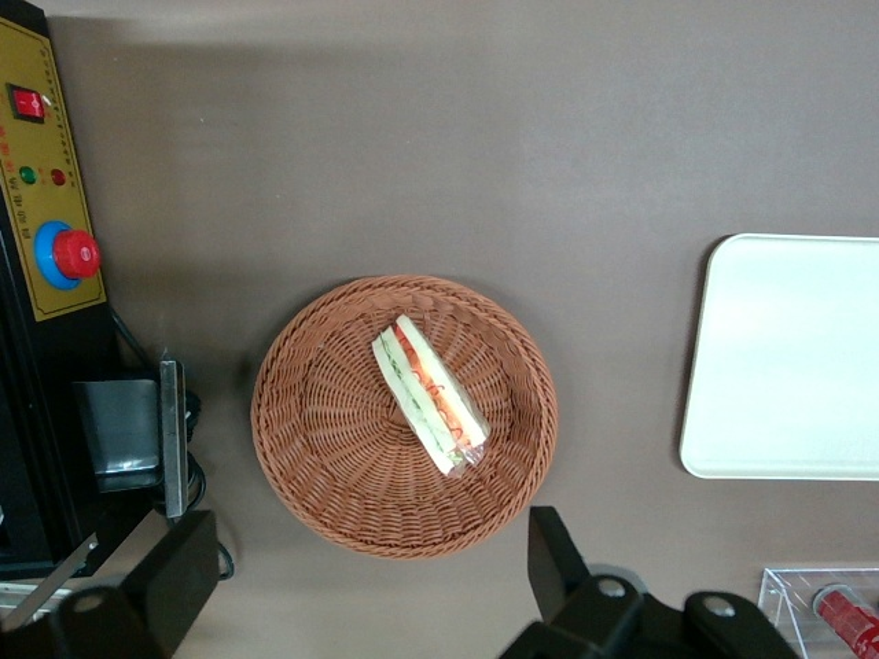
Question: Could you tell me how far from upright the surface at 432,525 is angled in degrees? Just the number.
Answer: 35

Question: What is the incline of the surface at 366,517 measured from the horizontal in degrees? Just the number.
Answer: 55

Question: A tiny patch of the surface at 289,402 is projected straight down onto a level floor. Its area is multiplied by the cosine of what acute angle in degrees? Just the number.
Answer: 58

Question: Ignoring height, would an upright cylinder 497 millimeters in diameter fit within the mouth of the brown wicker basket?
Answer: No.

